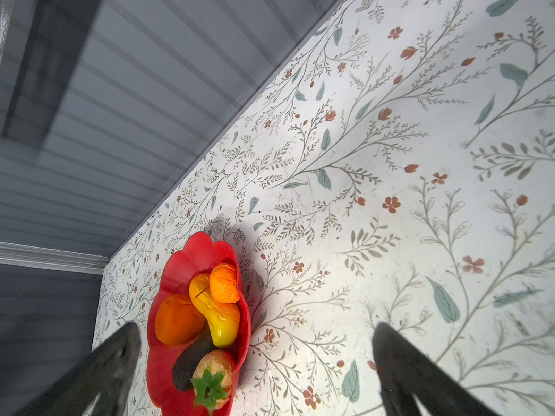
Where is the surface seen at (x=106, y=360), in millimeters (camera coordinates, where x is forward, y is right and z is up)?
(68, -53, -44)

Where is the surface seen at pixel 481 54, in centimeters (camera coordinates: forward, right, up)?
(24.0, 19.5, 13.9)

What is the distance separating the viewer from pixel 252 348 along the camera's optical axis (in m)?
0.313

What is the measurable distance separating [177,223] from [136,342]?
0.488 m

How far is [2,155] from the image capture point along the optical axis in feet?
1.456

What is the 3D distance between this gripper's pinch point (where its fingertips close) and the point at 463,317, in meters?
0.189

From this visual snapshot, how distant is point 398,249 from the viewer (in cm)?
24.0

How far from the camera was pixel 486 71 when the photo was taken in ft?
0.768

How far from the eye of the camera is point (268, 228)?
0.352 meters

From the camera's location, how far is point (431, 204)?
0.233m

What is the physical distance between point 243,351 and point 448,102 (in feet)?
1.075

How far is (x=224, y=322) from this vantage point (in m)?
0.304

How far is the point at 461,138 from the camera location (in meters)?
0.232

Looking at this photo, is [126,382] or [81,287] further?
[81,287]

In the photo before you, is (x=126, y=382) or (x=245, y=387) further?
(x=245, y=387)

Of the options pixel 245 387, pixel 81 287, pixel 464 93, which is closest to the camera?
pixel 464 93

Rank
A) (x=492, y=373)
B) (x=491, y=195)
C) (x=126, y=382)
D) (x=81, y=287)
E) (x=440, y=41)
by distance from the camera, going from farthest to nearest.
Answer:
1. (x=81, y=287)
2. (x=440, y=41)
3. (x=491, y=195)
4. (x=492, y=373)
5. (x=126, y=382)

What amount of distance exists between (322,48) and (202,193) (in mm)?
343

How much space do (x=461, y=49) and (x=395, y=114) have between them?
79mm

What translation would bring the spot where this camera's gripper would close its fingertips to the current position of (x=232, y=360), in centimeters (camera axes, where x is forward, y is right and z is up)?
(19.1, -4.7, -12.6)

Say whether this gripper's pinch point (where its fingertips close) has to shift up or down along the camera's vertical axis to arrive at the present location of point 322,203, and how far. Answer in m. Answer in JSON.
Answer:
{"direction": "up", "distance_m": 0.054}

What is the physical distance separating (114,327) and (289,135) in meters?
0.663

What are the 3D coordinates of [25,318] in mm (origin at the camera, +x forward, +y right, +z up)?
(623, -737, -304)

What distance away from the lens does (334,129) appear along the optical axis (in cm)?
32.5

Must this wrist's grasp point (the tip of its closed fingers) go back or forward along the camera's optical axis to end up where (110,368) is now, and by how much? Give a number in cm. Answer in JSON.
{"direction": "back", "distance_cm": 2.6}

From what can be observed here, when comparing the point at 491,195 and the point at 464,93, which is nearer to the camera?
the point at 491,195

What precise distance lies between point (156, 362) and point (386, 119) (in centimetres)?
47.2
